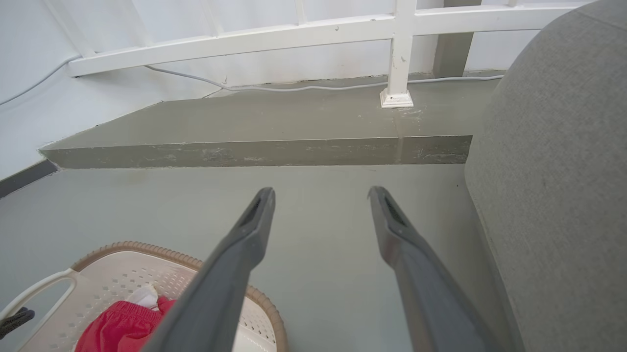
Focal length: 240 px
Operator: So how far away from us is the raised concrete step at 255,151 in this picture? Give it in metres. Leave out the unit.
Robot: 0.562
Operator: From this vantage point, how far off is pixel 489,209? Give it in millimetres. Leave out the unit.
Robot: 269
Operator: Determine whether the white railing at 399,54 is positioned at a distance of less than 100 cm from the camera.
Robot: Yes
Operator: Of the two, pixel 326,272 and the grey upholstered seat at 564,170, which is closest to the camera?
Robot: grey upholstered seat at 564,170
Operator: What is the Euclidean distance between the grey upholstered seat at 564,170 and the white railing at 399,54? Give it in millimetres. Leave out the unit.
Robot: 417
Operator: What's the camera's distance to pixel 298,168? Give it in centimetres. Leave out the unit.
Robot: 56.6
